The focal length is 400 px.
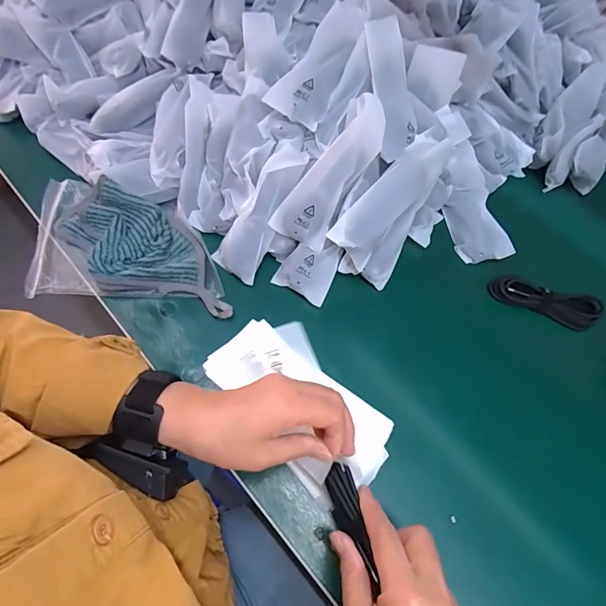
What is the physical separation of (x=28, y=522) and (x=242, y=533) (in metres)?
0.308

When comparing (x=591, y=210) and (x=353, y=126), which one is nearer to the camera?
(x=353, y=126)

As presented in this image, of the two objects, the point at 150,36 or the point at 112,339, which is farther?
the point at 150,36

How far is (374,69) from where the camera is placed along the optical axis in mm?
427

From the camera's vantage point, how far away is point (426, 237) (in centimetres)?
46.3

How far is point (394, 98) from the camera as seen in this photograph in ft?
1.396

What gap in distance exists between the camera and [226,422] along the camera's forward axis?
11.06 inches

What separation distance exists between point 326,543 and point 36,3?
0.694 metres

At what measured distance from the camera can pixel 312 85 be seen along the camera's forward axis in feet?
1.356

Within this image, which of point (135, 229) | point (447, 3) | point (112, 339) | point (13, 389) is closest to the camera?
point (13, 389)

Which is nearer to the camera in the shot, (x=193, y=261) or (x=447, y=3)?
(x=193, y=261)

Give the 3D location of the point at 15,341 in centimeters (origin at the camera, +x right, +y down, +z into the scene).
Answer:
(-20.9, 2.8, 29.0)

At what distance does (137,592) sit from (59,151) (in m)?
0.484

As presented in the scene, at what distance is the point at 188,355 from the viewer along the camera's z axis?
39.7 cm

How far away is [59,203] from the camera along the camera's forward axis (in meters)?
0.461

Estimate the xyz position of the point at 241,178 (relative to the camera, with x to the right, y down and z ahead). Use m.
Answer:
(-0.066, -0.135, 0.434)

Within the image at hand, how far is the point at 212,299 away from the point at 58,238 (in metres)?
0.192

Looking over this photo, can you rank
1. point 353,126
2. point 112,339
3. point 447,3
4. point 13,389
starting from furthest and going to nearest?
point 447,3 > point 353,126 > point 112,339 > point 13,389

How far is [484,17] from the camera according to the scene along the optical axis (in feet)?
1.608

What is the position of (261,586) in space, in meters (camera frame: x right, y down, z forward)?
(-0.041, 0.280, 0.396)

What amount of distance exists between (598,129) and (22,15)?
748mm

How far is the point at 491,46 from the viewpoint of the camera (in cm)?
49.4

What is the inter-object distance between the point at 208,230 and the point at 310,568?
1.128 feet
